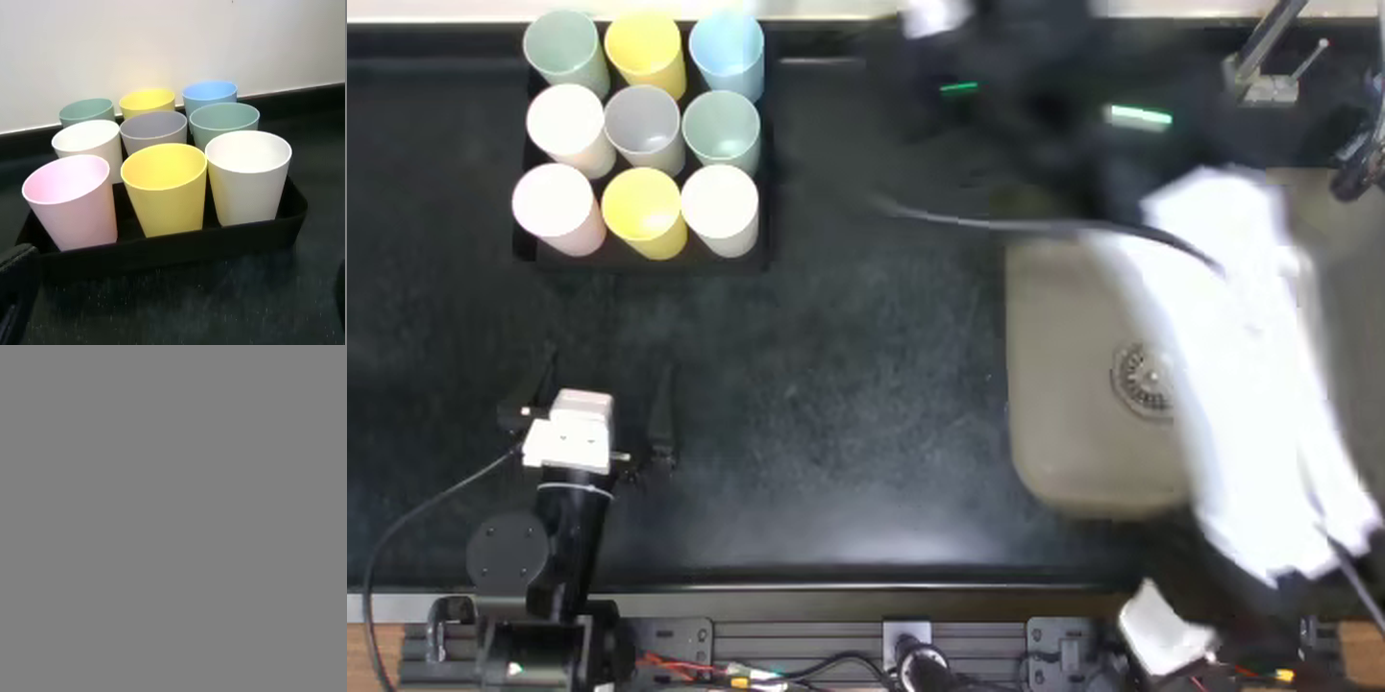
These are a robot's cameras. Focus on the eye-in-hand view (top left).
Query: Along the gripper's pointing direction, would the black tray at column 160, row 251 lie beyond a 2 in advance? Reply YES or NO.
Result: YES
